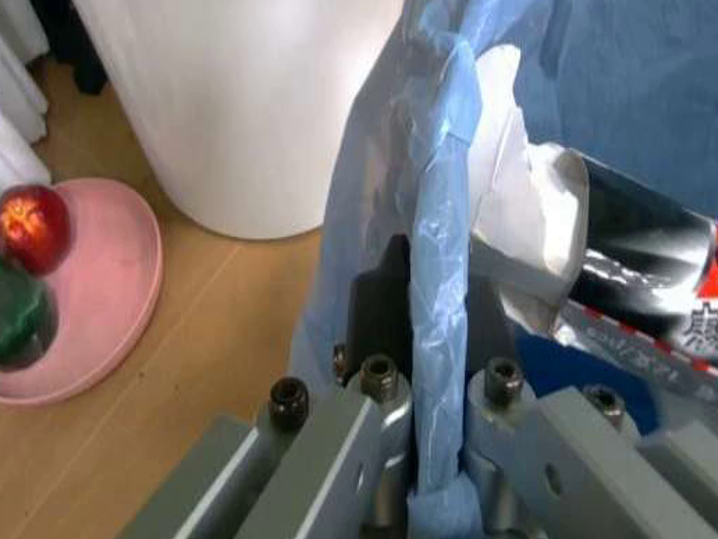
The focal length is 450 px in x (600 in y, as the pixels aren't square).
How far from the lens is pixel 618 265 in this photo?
0.356ft

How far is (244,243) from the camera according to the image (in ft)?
1.789

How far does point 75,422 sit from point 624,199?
51.3cm

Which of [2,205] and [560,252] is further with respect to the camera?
[2,205]

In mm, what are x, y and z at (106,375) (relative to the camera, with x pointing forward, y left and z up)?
(481, 262, -82)

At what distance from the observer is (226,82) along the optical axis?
39.0 centimetres

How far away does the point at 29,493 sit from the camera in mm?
438

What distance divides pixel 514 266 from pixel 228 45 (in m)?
0.316

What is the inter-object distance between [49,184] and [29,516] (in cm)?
28.0

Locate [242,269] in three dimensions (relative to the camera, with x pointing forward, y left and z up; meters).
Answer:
(0.531, 0.134, 0.000)

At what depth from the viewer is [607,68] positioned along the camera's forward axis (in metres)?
0.163

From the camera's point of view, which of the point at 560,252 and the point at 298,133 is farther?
the point at 298,133

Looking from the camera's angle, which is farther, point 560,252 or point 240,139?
point 240,139

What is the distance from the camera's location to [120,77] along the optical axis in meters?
0.431

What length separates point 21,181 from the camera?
506mm

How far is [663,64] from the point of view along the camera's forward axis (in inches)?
6.29

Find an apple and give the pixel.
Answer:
(32, 229)

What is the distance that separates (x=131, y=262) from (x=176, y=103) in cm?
16.6
